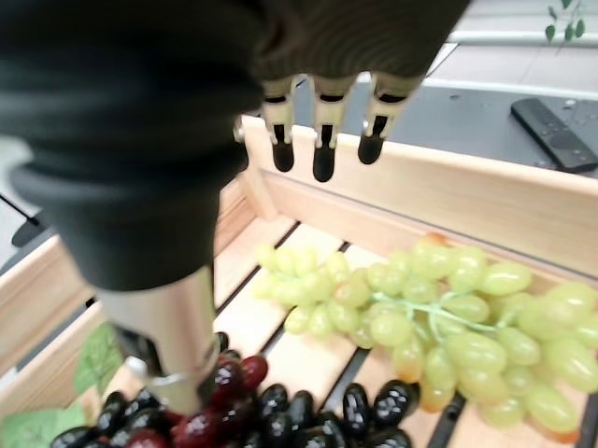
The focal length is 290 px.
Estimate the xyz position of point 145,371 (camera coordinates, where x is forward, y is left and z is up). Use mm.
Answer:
(77, 37, -35)

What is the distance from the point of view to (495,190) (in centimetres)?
18.1

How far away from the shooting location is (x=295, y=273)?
29.1 centimetres

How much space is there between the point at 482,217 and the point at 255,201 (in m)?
0.237

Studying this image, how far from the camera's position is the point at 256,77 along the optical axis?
6.2 centimetres

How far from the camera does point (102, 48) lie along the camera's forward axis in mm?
40

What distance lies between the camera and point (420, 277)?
8.47 inches

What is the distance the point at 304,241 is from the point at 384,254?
9.3cm

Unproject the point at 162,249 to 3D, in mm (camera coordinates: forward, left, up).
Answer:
(61, 25, -3)

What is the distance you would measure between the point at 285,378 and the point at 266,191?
0.206m

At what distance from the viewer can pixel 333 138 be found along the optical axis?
0.147 m

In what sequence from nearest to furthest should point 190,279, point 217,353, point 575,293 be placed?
point 190,279 → point 217,353 → point 575,293

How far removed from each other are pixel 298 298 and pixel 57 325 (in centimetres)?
22.1

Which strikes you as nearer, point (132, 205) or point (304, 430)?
point (132, 205)

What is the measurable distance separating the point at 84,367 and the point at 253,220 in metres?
0.230

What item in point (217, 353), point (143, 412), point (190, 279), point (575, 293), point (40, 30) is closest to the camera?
point (40, 30)

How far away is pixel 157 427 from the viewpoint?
197 millimetres

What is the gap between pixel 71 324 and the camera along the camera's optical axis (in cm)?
28.6

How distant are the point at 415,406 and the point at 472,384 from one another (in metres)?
0.038

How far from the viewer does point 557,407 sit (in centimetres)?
17.2

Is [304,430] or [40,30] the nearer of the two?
[40,30]

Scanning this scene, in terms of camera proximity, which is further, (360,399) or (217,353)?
(360,399)

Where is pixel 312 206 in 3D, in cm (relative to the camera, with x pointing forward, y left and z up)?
(32.4, -3.0, 3.3)
